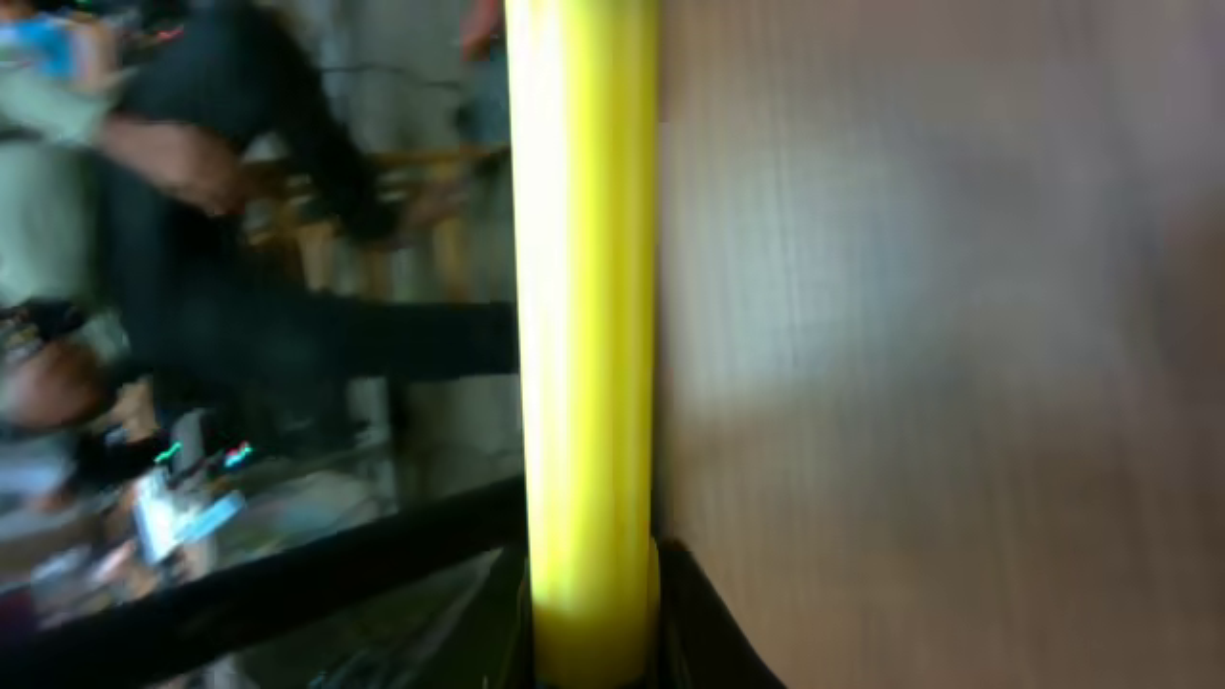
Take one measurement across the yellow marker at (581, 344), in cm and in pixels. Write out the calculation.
True span ≈ 1.4 cm
Edge pixels: (523, 344), (651, 344)
Apparent span = 651 - 523 = 128 px
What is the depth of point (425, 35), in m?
1.617
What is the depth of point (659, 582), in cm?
7.9
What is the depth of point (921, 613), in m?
0.195
